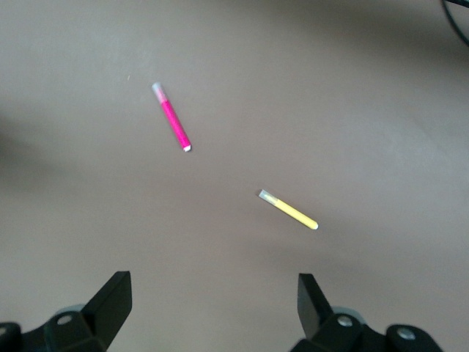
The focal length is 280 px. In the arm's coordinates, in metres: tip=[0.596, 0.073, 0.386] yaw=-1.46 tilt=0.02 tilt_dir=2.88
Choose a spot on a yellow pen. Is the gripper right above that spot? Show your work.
Yellow pen: pixel (264, 194)
Where the gripper would land: (230, 181)
Offset right in the picture: about 0.067 m
Offset up in the picture: about -0.027 m
Picture right, in the arm's axes = (cos(yaw), sin(yaw)) = (cos(-1.46), sin(-1.46)) = (0.111, -0.994)
Picture up, in the arm's axes = (-sin(yaw), cos(yaw)) = (0.994, 0.111)
Move = offset right * picture right + offset up * picture up = 0.067 * (0.111, -0.994) + (-0.027) * (0.994, 0.111) = (-0.019, -0.070) m
Target = tip + move = (0.596, 0.073) + (-0.019, -0.070) = (0.577, 0.003) m
Length of the move = sqrt((-0.019)^2 + (-0.070)^2) = 0.073 m
Lined up (within 0.02 m)? 0.073 >= 0.02, so no
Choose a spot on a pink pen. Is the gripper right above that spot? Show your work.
Pink pen: pixel (166, 106)
Where the gripper would land: (230, 181)
Offset right in the picture: about -0.115 m
Offset up in the picture: about 0.142 m
Picture right, in the arm's axes = (cos(yaw), sin(yaw)) = (cos(-1.46), sin(-1.46)) = (0.111, -0.994)
Picture up, in the arm's axes = (-sin(yaw), cos(yaw)) = (0.994, 0.111)
Move = offset right * picture right + offset up * picture up = -0.115 * (0.111, -0.994) + 0.142 * (0.994, 0.111) = (0.128, 0.130) m
Target = tip + move = (0.596, 0.073) + (0.128, 0.130) = (0.724, 0.203) m
Length of the move = sqrt(0.128^2 + 0.130^2) = 0.182 m
Lined up (within 0.02 m)? 0.182 >= 0.02, so no
